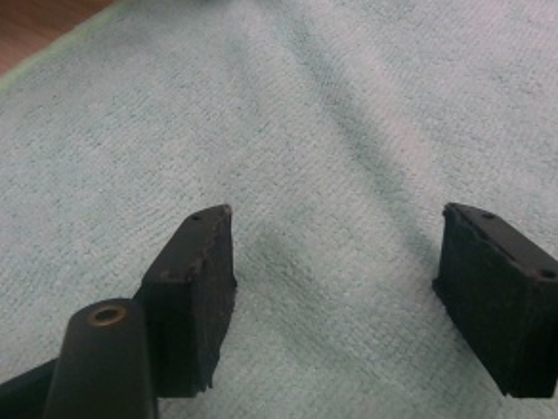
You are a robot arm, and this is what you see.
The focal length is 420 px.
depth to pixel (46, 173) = 13.5cm
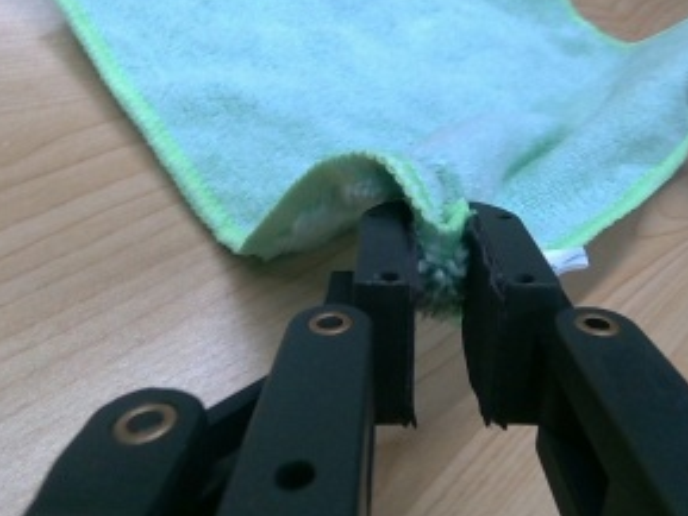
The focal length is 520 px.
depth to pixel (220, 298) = 14.5cm
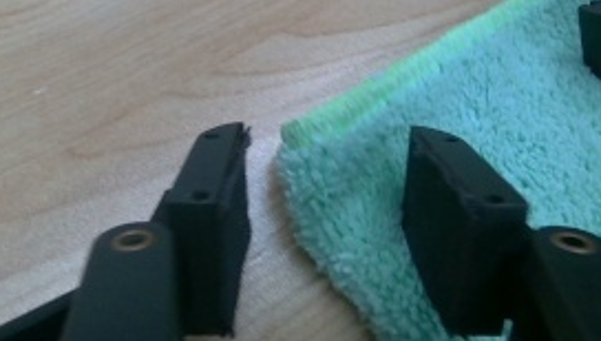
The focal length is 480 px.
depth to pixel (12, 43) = 11.6cm
